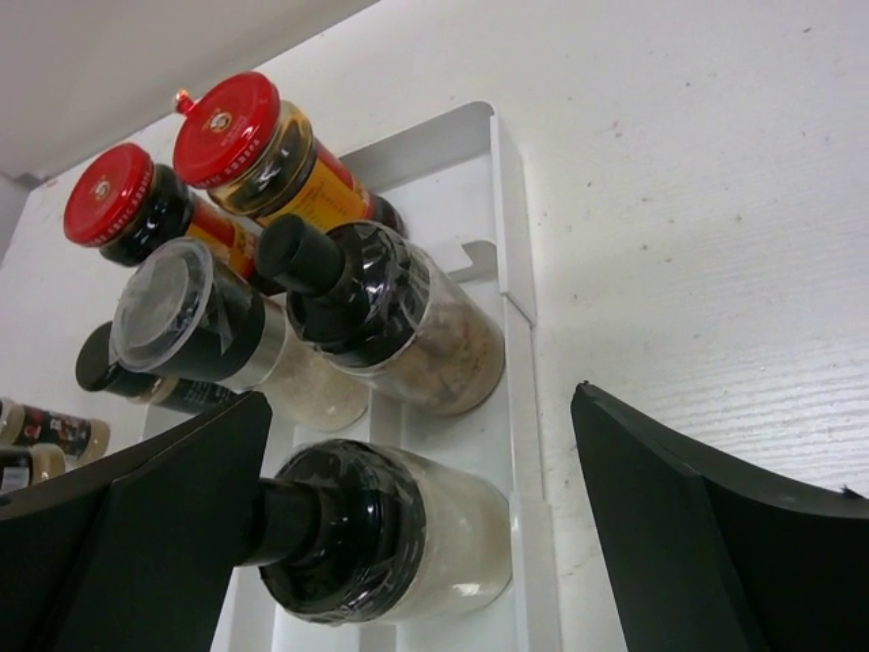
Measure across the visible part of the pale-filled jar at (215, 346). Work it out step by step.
Physical span ≈ 12.9 cm
Edges: (130, 278), (318, 430)
Apparent span = √((318 − 130)² + (430 − 278)²) = 242 px
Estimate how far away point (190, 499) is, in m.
0.101
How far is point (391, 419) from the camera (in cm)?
29.7
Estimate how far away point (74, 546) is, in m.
0.069
